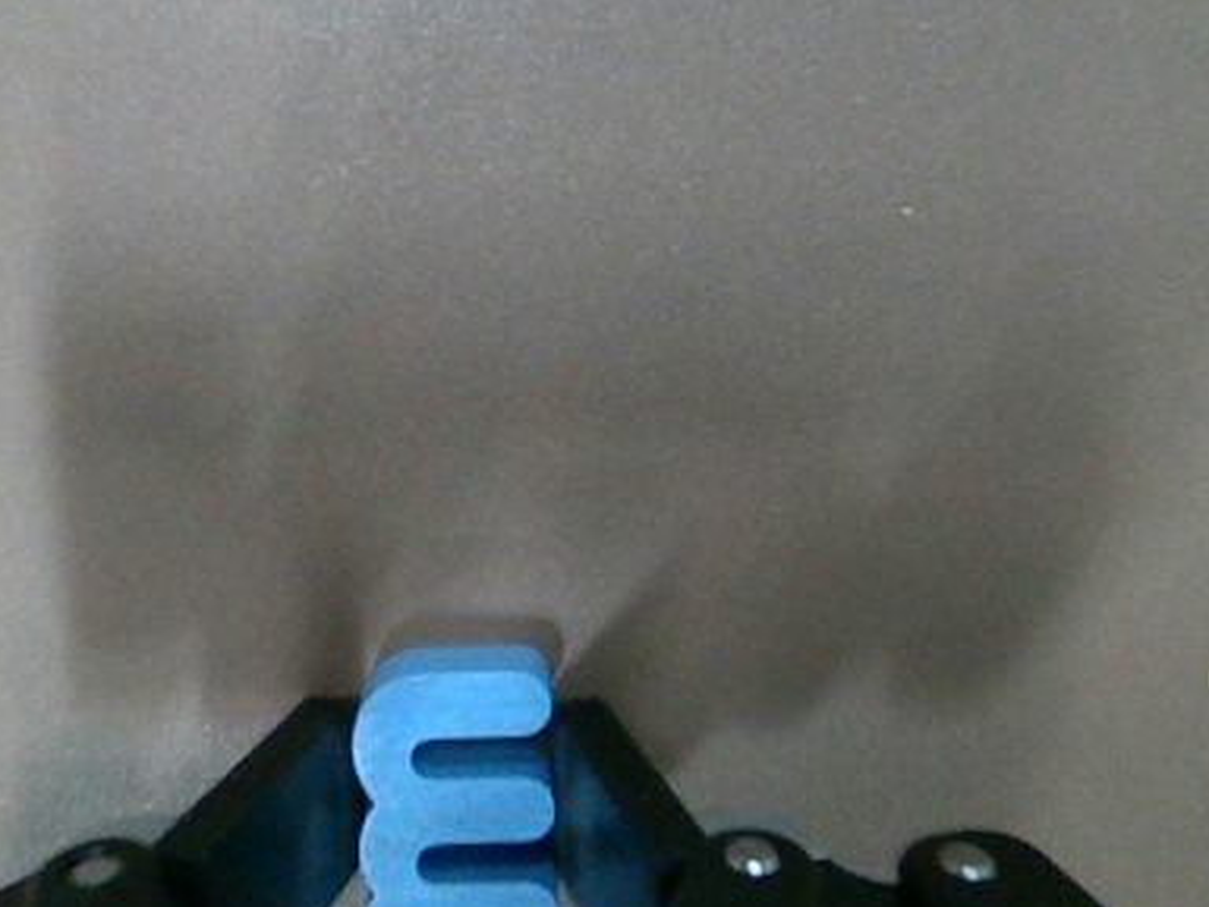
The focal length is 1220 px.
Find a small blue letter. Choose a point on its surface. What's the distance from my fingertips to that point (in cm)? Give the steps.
Where the fingertips would meet: at (455, 744), depth ~ 16.4 cm
Small blue letter: at (454, 832), depth ~ 14.2 cm
Ahead = object depth - fingertip depth = 14.2 - 16.4 = -2.2 cm
Right of the fingertips ~ 0.1 cm
Down from the fingertips ~ 0.3 cm
Distance = sqrt(ahead**2 + right**2 + down**2) = sqrt((-2.2)**2 + 0.1**2 + 0.3**2) = 2.2 cm
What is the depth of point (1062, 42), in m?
0.140
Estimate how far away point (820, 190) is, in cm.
14.2
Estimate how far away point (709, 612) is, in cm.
15.0
